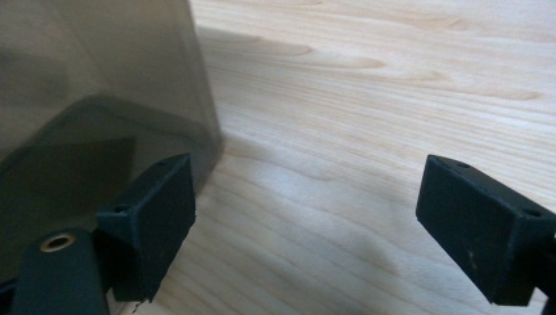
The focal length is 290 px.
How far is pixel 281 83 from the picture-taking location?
18.3 centimetres

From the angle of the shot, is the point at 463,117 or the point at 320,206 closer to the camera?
the point at 320,206

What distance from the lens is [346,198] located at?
0.436 ft

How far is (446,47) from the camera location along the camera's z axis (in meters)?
0.187

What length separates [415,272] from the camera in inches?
4.40

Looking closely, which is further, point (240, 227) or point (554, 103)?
point (554, 103)

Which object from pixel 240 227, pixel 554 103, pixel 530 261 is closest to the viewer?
pixel 530 261

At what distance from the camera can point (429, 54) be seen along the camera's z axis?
7.27 inches

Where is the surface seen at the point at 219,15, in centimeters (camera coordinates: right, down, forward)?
(-4.9, -12.1, 24.2)

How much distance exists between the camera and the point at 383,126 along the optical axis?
0.507 ft

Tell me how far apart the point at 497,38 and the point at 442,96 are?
2.77 inches

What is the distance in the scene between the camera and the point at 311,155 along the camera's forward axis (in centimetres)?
14.9

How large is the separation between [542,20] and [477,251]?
211 millimetres

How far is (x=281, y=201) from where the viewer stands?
13.6 centimetres

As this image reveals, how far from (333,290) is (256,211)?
4.7cm

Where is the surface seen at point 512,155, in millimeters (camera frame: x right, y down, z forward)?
(113, -1, 136)

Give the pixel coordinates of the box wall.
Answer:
(99, 79)

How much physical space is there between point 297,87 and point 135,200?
0.437ft
